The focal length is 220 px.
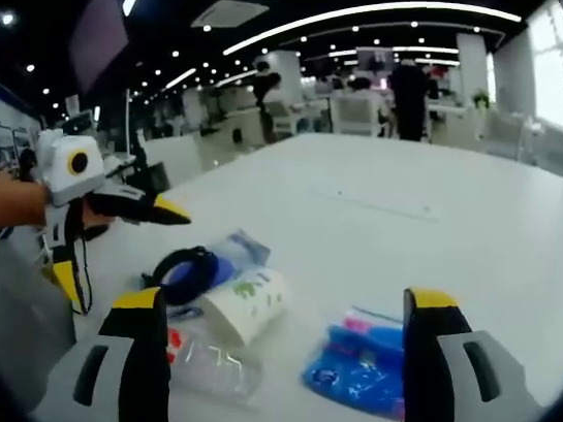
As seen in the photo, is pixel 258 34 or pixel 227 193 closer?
pixel 227 193

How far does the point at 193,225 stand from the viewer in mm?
456

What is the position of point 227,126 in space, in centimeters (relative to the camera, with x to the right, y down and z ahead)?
(-128.5, -200.3, 483.8)

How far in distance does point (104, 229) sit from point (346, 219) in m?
0.640

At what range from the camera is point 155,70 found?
12.068 ft

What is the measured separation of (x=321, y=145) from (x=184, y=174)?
162.9 cm

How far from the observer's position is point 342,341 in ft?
0.550

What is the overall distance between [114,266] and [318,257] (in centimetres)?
40.4

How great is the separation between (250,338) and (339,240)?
21.6 centimetres

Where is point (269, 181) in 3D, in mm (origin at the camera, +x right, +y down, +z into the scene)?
(-35, -85, 618)

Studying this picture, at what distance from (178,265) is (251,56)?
591.8 cm

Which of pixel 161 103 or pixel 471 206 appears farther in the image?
pixel 161 103

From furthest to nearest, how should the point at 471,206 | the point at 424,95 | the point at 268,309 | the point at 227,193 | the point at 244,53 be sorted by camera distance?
the point at 244,53 > the point at 424,95 > the point at 227,193 > the point at 471,206 > the point at 268,309

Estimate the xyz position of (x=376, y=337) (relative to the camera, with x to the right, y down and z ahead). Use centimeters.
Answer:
(9.6, 13.2, 18.3)

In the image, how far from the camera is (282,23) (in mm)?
3260

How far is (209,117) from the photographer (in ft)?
15.965

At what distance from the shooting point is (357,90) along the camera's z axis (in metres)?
2.168

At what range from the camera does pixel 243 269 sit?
30.8 centimetres

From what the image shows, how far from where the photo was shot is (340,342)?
0.552 ft

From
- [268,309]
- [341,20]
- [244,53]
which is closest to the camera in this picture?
[268,309]

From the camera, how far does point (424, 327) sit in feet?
0.211

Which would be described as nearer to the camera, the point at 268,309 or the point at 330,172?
the point at 268,309

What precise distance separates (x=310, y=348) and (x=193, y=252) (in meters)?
0.236
